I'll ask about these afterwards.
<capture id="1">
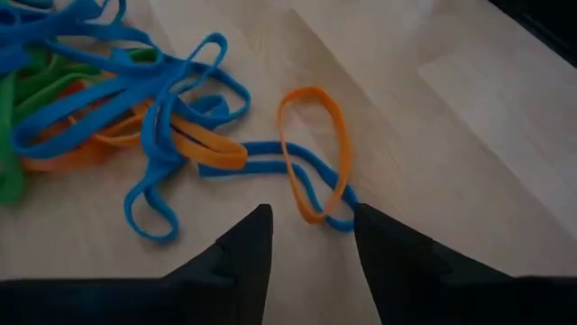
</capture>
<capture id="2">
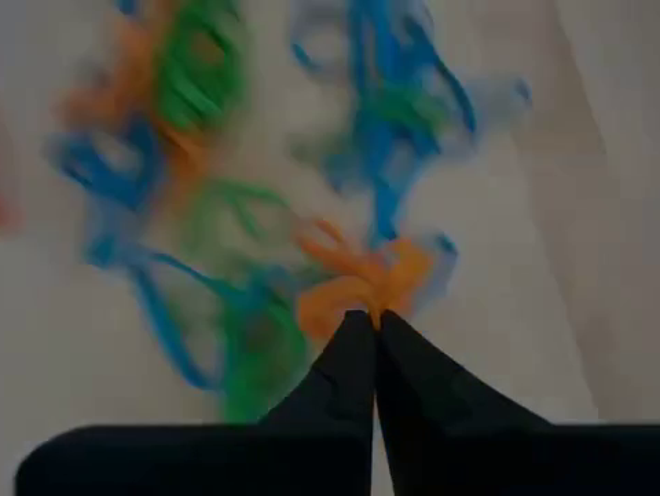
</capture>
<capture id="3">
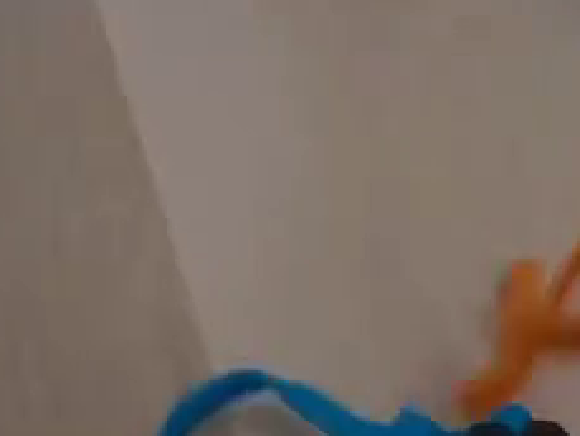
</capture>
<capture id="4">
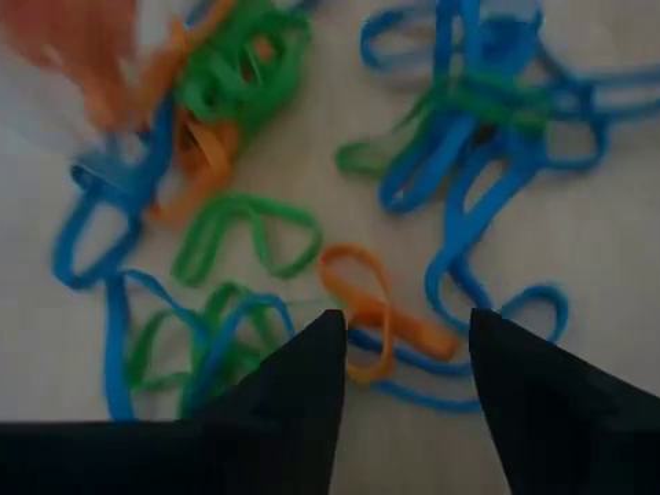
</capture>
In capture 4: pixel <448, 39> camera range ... 172 millimetres
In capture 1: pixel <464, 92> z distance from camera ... 175 millimetres
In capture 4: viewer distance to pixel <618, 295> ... 121 millimetres
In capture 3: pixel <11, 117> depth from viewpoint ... 169 millimetres
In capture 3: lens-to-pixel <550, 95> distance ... 196 millimetres
